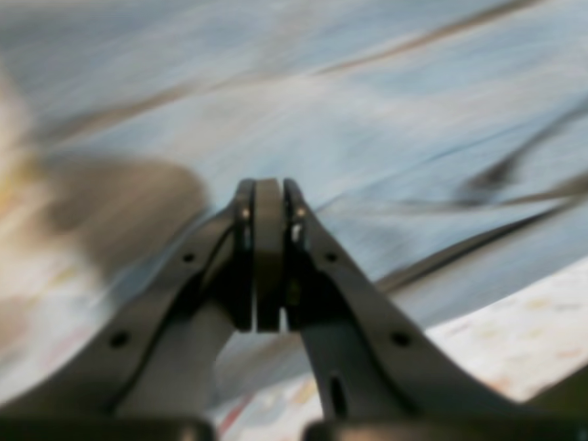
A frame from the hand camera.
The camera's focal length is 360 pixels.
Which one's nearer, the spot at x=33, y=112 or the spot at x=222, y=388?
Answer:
The spot at x=33, y=112.
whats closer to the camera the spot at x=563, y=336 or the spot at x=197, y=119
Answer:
The spot at x=197, y=119.
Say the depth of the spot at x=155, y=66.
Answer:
14.8 centimetres.
